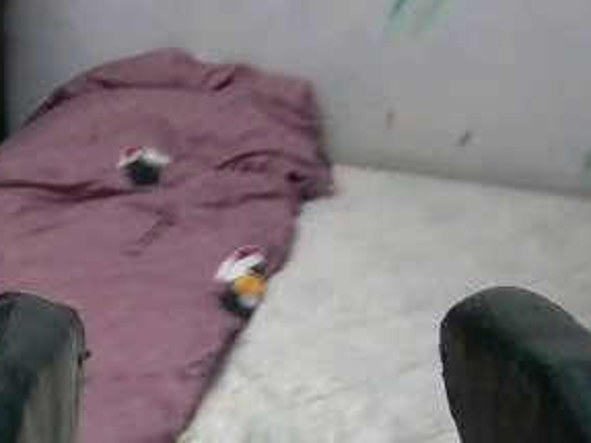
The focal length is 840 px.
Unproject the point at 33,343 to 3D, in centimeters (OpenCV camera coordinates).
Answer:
(-2.6, 1.2, 8.0)

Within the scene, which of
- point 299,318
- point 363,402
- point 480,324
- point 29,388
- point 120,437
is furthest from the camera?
point 299,318

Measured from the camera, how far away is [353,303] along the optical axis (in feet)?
3.114

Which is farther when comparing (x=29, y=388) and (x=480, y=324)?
(x=480, y=324)

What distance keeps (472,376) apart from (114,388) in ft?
2.228

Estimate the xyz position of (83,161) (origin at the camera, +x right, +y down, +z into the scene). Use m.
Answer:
(-0.286, -0.080, 1.111)

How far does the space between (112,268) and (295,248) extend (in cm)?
24.7

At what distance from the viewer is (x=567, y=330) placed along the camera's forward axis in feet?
0.291

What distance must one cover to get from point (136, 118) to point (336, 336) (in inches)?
19.58

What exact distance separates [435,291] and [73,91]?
0.668m

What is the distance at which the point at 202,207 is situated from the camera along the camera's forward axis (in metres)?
1.065

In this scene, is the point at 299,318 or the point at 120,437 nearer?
the point at 120,437

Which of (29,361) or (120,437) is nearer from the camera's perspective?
(29,361)

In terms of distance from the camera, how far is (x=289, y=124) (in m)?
1.244

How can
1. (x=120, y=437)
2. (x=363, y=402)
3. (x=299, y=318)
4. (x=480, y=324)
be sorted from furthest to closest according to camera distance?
(x=299, y=318) → (x=363, y=402) → (x=120, y=437) → (x=480, y=324)

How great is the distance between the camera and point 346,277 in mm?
1002

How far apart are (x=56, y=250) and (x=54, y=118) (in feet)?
1.100

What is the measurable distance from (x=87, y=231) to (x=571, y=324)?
0.945 meters

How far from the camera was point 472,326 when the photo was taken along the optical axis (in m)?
0.099

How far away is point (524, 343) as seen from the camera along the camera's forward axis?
0.284ft

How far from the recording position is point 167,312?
0.858m

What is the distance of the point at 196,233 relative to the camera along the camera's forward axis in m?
1.012

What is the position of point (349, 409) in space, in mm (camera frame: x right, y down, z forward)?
(48, 174, 776)
